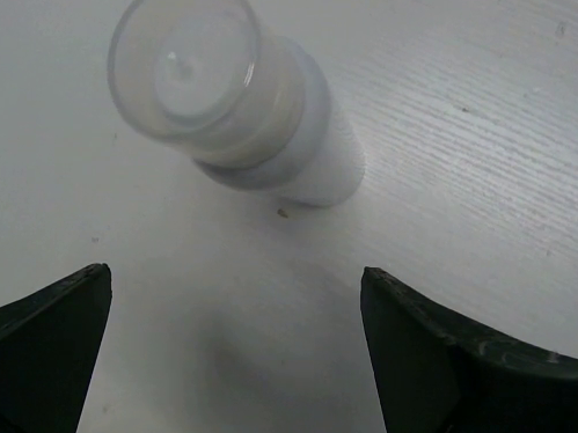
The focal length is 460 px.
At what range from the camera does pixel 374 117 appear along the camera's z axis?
0.767 feet

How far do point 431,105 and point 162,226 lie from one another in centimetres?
15.8

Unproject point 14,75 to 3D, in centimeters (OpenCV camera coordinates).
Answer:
(-18.5, -9.5, 29.1)

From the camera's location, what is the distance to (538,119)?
21.7 cm

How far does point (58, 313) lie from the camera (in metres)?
0.105

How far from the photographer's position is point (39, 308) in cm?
9.8

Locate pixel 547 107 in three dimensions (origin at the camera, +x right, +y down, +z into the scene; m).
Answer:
(0.117, -0.049, 0.216)

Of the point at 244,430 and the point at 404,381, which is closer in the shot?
the point at 404,381

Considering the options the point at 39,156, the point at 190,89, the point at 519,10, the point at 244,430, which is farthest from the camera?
the point at 39,156

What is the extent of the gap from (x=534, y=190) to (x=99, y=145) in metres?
0.238

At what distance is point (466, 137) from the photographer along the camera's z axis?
0.224 metres

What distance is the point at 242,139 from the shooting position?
0.320 feet

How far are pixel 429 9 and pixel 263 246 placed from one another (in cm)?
14.4

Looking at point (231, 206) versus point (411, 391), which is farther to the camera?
point (231, 206)

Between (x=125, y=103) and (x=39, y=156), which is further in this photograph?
(x=39, y=156)

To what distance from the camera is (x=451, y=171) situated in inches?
8.85

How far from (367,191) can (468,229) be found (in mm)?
50

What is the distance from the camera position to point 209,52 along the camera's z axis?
0.088 m

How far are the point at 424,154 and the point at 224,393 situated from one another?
16.5cm

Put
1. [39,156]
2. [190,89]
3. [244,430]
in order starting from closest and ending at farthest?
1. [190,89]
2. [244,430]
3. [39,156]

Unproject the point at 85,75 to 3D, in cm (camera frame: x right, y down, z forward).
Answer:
(-12.8, -8.9, 27.7)

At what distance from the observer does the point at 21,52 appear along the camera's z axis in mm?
290

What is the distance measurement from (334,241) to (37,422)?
166 millimetres
